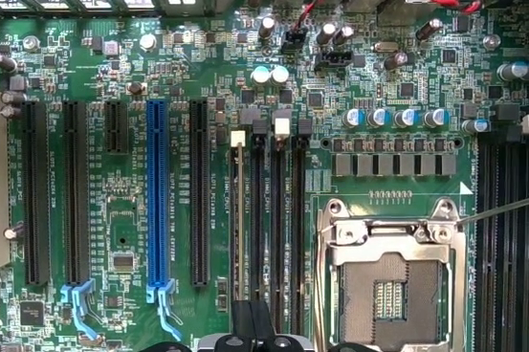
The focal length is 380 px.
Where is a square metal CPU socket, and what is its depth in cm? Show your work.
Pixel: (393, 272)
Edges: (323, 287), (465, 289)
Size in pixels = √((465 - 323)² + (289 - 287)²) = 142 px
Physical size ≈ 7.2 cm
Depth = focal length · physical size / size in pixels = 380 · 7.2 / 142 = 19.3 cm
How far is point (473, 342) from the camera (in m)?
0.191
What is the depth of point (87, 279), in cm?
19.0
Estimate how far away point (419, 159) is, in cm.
18.4
